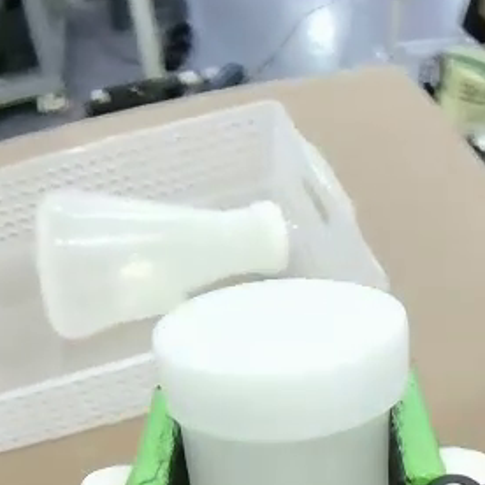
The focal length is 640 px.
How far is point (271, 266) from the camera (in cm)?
44.2
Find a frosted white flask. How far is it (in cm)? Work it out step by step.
Pixel: (120, 259)
Opposite edges: (37, 264), (287, 264)
Span in the image = 287 - 37 = 250 px
True span ≈ 16.9 cm
Distance from the camera = focal length * true span / span in the image = 640 * 16.9 / 250 = 43.3 cm
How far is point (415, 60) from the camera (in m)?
2.04
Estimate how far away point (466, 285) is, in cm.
46.4
